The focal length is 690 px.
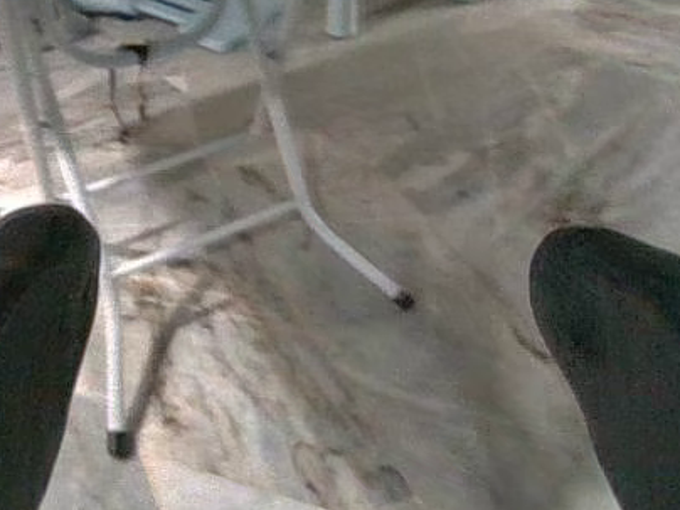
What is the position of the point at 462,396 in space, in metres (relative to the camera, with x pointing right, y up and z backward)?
(0.170, -0.198, -1.001)

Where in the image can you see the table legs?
(285, 140)

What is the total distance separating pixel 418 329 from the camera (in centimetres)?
108.1

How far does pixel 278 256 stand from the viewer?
1185 millimetres

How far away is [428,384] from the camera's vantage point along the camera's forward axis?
101.2cm

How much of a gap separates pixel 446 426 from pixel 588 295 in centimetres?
91.0

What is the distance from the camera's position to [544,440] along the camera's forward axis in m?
0.959

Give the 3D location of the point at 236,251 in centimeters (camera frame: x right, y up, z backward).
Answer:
(-18.1, 0.6, -118.9)

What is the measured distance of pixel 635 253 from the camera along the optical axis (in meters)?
0.090

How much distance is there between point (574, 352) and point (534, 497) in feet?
2.902

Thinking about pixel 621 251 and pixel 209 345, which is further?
pixel 209 345

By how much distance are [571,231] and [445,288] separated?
3.451 feet

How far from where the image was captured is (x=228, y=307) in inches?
43.40

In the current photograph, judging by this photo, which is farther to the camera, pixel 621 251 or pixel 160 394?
pixel 160 394

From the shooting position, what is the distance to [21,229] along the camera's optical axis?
0.085m

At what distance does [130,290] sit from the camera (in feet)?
3.673

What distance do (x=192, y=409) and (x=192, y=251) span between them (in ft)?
1.039
